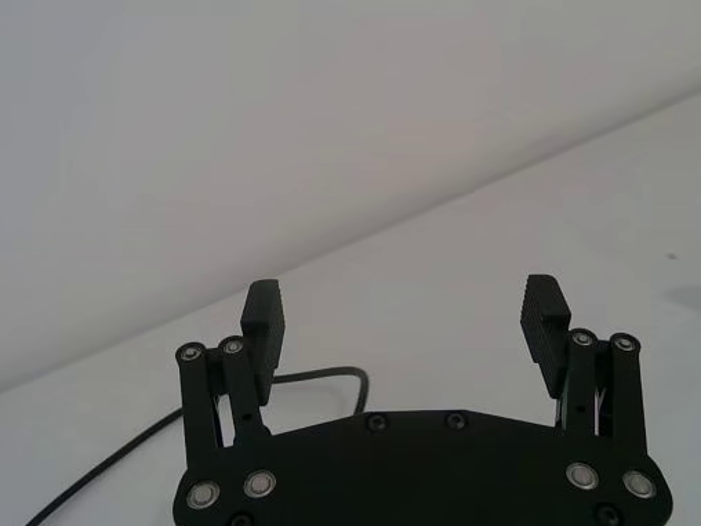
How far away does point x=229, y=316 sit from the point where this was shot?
0.462m
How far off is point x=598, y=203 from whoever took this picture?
0.460m
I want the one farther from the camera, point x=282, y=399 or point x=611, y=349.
Point x=282, y=399
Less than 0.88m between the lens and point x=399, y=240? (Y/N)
Y
